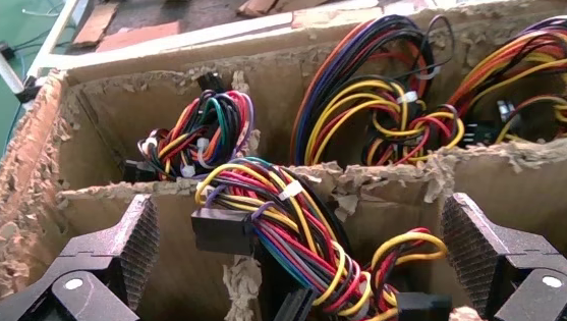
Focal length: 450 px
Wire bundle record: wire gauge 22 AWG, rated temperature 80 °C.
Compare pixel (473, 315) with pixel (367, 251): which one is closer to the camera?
Pixel (473, 315)

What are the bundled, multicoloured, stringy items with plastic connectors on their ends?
Cable harnesses

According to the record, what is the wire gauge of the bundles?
22 AWG

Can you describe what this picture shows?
Bundles of multicoloured wires sit in torn-edged cardboard compartments, with two dark gripper fingers reaching in from the bottom of the view.

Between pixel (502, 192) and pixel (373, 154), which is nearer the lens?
Pixel (502, 192)

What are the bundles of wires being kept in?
They are in brown cardboard compartments with ragged edges.

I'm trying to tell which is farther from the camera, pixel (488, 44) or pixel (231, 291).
Pixel (488, 44)

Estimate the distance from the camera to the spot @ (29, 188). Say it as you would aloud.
Twenty centimetres

